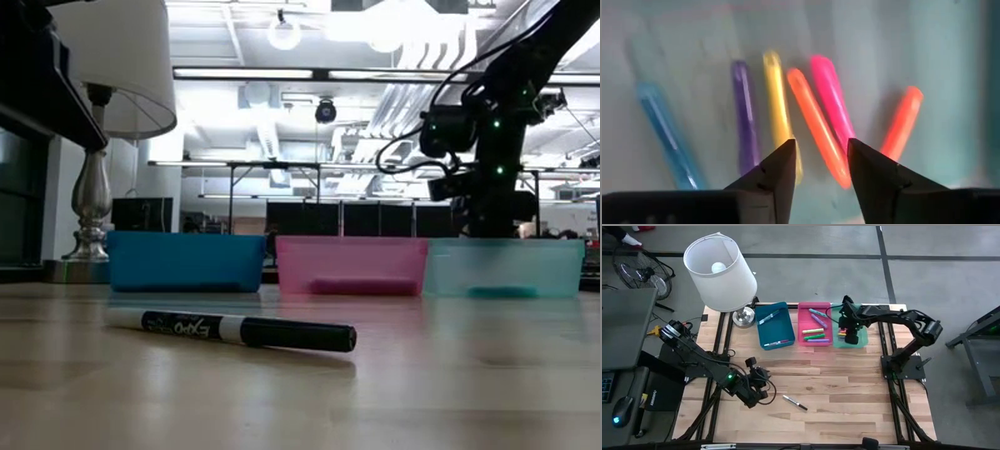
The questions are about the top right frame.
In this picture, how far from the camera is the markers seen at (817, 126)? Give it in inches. approximately 5.1 in
